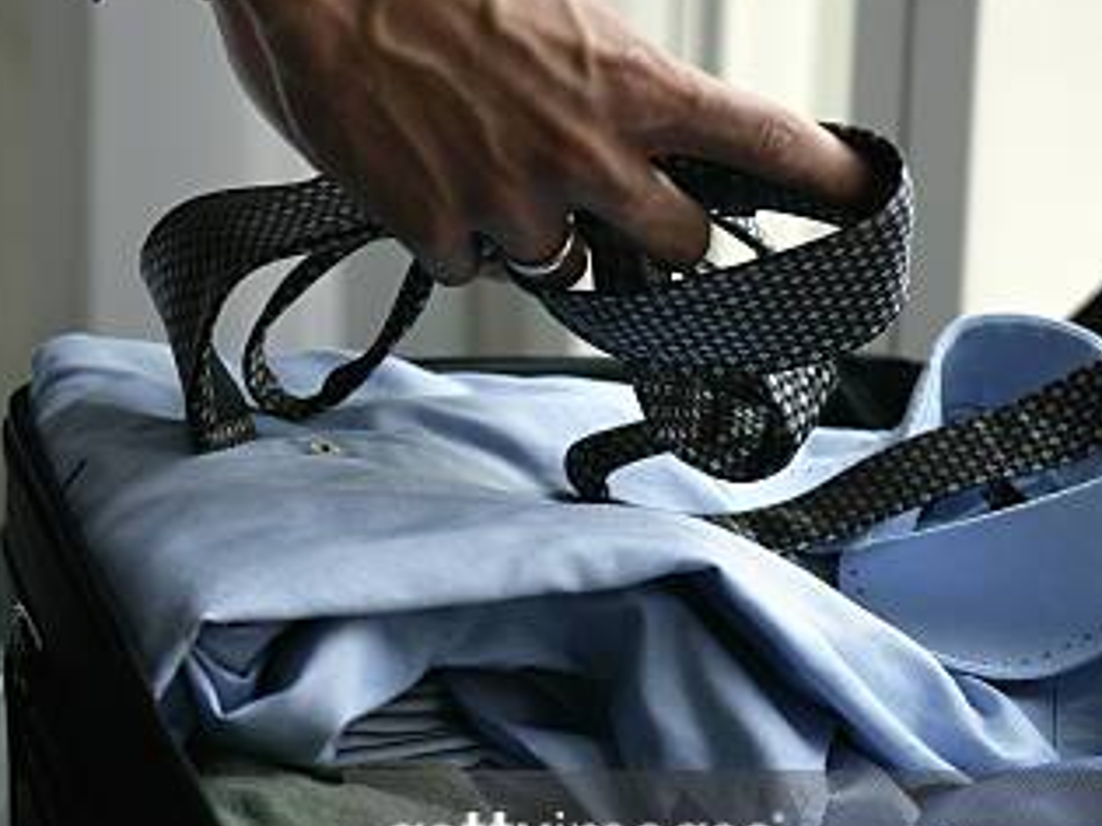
Query: Roughly how far is the light blue shirt near 631,579 from the shirt collar near 1044,540 in the actual scene in m? Leave out the unit.
Result: 0.17
Query: the depth at the light blue shirt near 631,579 in m? Leave out the unit.
Result: 1.42
